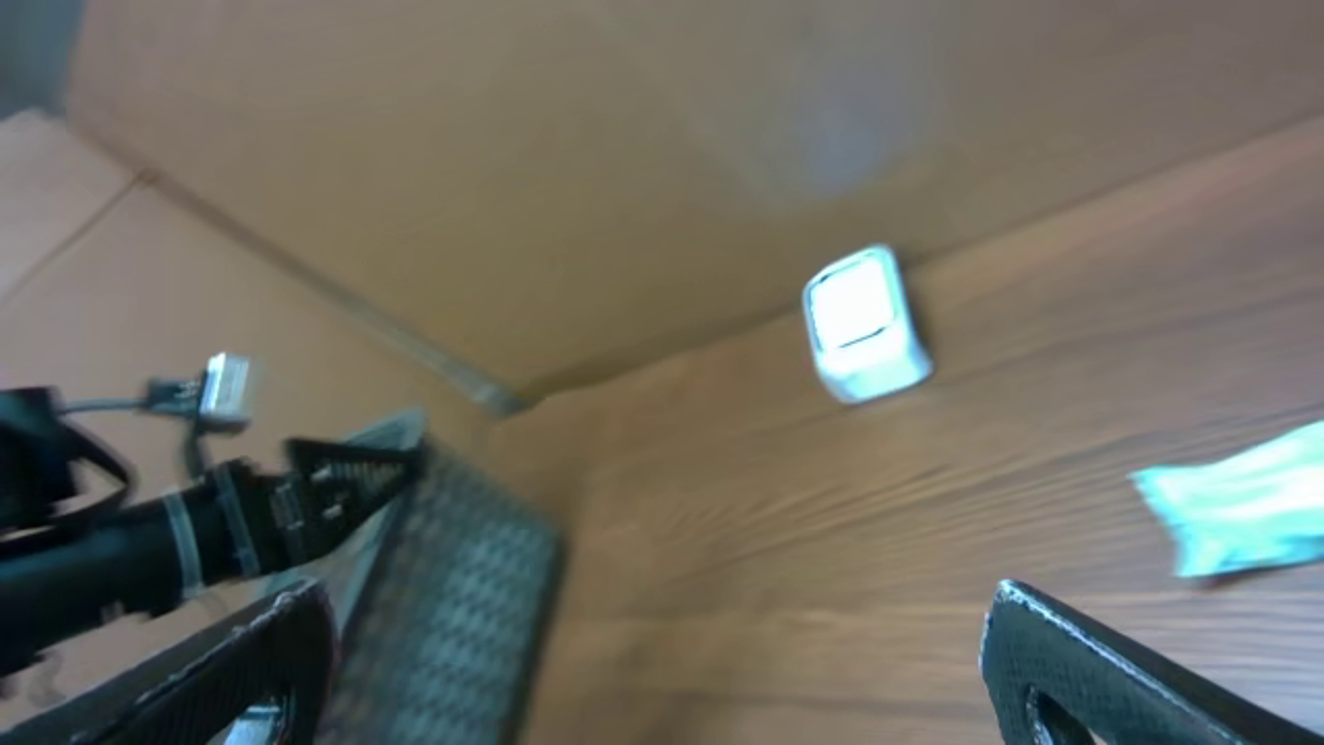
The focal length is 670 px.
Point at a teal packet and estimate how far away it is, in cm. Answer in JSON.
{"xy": [1238, 505], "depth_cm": 41.7}
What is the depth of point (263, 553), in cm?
36.8
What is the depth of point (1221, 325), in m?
0.50
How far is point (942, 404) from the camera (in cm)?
63.3
